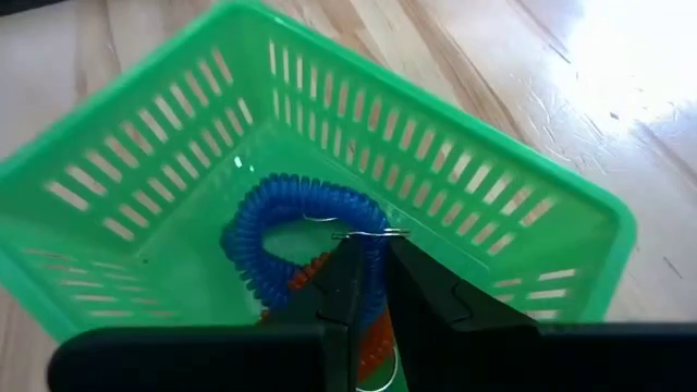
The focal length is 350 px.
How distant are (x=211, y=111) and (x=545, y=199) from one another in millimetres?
129

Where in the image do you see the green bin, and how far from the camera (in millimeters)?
(468, 185), 125 millimeters

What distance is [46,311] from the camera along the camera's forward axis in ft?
0.276

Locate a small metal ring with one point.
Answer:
[367, 233]

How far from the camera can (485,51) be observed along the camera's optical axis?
204mm

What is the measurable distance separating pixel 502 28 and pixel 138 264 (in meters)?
0.231

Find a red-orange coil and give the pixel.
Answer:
(306, 273)

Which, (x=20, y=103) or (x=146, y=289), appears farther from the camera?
(x=20, y=103)

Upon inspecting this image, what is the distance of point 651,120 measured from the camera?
17.7 centimetres

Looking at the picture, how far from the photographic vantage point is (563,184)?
10.0 cm

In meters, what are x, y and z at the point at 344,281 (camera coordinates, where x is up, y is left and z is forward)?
(-0.018, 0.000, 0.075)

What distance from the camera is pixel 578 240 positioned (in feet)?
0.341

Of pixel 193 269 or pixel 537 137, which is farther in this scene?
pixel 537 137

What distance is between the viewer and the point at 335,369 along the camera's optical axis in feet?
0.133

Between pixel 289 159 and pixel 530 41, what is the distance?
0.158 metres

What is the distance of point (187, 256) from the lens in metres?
0.148

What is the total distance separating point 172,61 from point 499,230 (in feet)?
0.427

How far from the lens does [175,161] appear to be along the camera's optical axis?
0.475ft

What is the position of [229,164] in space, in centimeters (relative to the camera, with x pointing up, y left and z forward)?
(1.4, 5.6, 16.8)

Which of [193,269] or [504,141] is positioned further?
[193,269]
